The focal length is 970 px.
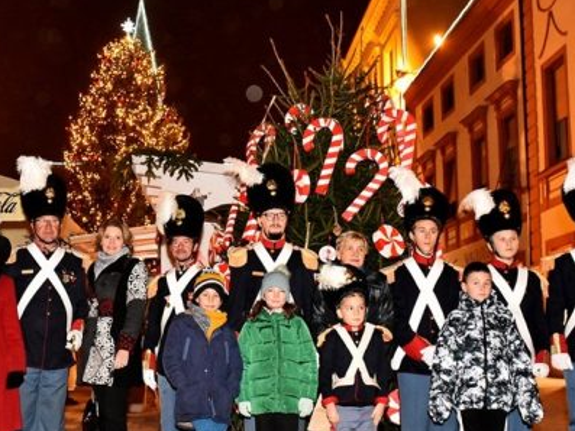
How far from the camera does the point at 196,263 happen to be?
720cm

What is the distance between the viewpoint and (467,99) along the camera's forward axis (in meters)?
27.5

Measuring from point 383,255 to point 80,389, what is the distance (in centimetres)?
1083

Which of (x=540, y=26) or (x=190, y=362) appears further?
(x=540, y=26)

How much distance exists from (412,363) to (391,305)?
0.42 metres

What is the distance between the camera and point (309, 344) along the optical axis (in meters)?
6.45

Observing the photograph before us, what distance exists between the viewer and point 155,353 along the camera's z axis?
694 centimetres

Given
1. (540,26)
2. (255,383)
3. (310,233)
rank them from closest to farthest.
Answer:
(255,383) → (310,233) → (540,26)

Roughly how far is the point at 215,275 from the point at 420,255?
4.81 ft

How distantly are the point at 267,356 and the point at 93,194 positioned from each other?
2801cm

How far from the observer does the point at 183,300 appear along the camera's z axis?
690cm

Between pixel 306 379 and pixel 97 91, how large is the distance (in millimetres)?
30523

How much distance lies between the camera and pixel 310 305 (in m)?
6.97

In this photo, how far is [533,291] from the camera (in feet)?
23.0

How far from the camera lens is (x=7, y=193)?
28.6ft

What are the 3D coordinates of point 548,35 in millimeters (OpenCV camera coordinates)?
(5362, -3728, 20564)

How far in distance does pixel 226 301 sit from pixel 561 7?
48.8 feet

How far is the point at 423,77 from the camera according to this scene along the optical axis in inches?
1248

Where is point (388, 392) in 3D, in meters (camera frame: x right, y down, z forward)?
(0.68, 1.21, 6.73)

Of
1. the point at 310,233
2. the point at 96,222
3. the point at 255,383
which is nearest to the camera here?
the point at 255,383

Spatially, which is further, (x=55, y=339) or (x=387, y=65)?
(x=387, y=65)

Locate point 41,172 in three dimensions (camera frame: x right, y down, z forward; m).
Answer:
(-1.93, -0.33, 7.50)

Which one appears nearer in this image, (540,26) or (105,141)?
(540,26)
